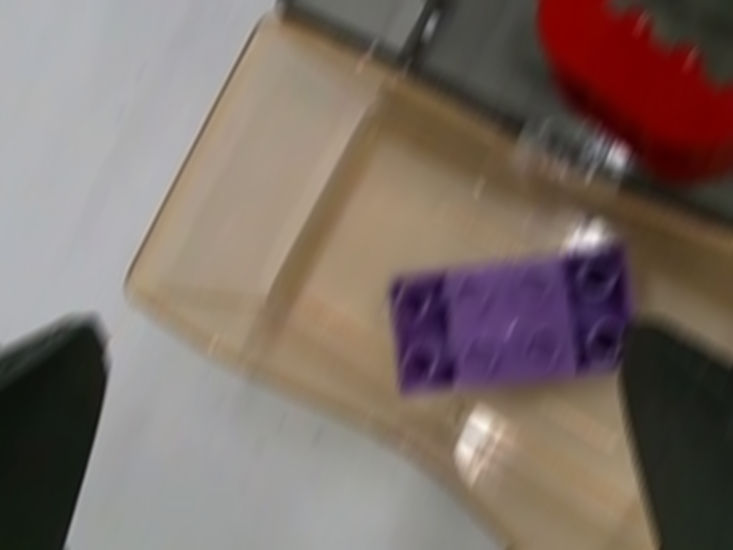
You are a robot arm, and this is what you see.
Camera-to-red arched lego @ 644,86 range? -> About 21.6 centimetres.
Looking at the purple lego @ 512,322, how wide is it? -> About 3.2 centimetres.
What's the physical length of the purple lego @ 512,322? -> About 6.2 centimetres.
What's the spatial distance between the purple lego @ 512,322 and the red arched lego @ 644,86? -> About 6.7 centimetres.
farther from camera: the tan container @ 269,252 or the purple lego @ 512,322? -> The tan container.
